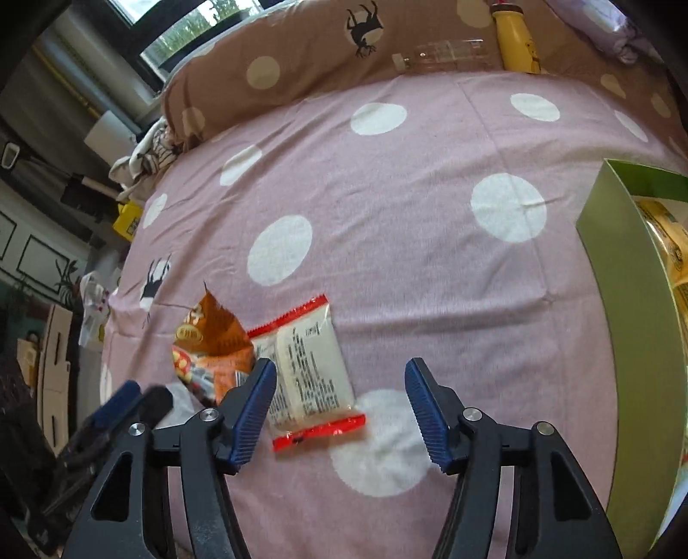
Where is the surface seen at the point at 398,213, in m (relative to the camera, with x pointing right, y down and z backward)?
(0.046, -0.066, -0.204)

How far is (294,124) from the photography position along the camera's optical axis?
316 mm

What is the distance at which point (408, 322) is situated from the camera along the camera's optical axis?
17.0 cm

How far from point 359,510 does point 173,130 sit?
71.8cm

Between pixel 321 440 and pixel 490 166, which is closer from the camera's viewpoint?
pixel 321 440

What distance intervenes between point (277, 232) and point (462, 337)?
0.185 meters

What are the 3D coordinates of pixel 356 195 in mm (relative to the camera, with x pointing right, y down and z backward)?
(13, -89, -227)

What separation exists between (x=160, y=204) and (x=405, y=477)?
1.679 ft

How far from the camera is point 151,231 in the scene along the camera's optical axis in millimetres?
346

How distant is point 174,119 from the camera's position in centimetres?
40.8

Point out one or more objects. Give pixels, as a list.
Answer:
- clear bottle (447, 54)

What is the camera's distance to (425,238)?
188 millimetres

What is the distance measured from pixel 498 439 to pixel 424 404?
32mm

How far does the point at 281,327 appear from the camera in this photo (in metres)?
0.198

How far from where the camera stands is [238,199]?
284 millimetres

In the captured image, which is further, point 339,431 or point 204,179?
point 204,179

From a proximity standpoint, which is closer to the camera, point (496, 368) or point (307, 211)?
point (496, 368)

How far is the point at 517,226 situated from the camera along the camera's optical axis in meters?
0.164
